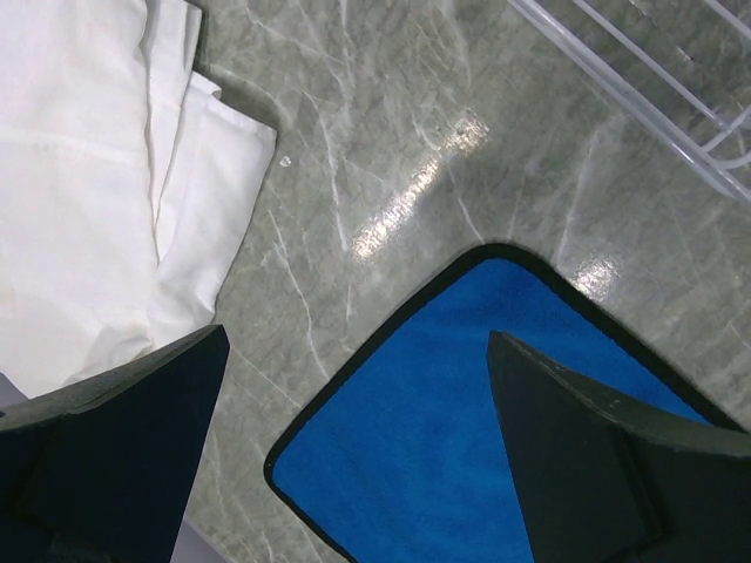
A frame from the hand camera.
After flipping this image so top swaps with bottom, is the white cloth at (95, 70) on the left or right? Left.
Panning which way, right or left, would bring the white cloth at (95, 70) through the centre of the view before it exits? Left.
